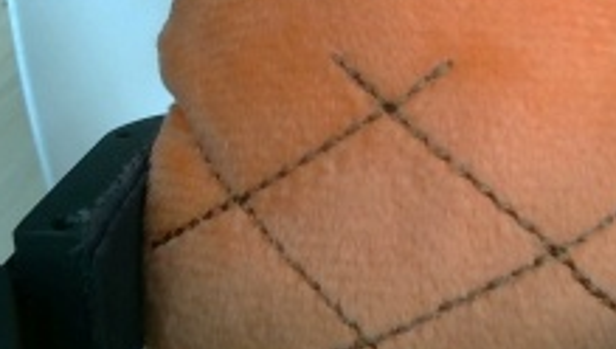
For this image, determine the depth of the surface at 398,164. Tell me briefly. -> Somewhere near 0.064 m.
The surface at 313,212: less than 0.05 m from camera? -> No.
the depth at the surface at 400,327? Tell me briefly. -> 0.065 m from the camera.
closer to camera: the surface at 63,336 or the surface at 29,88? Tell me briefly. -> It looks like the surface at 63,336 is nearer.
